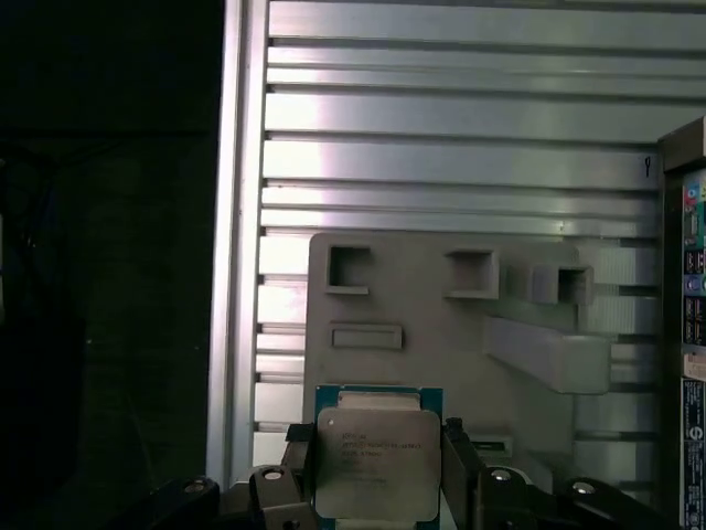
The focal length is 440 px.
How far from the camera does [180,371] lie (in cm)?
118.8

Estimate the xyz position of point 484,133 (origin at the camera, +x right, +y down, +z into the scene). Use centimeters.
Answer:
(11.2, -11.4, 36.3)

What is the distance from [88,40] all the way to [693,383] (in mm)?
1516

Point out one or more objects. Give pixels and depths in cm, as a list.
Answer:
- cpu [373,462]: 14.9 cm
- grey fixture tray [441,320]: 35.1 cm

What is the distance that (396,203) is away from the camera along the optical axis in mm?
362

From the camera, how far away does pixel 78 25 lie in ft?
3.984

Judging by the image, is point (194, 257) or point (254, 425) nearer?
point (254, 425)

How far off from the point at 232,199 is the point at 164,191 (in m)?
0.954

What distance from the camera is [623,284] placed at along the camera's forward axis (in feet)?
1.175

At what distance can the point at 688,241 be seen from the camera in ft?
1.093

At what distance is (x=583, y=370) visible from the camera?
0.689 feet

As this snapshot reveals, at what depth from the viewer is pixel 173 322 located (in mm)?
1194

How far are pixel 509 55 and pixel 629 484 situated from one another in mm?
368

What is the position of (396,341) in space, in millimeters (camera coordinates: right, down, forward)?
(35, 56, 339)

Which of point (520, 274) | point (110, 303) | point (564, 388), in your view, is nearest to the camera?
point (564, 388)

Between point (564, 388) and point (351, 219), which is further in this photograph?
point (351, 219)

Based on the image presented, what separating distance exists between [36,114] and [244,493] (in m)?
1.469

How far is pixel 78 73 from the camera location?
1.208 m
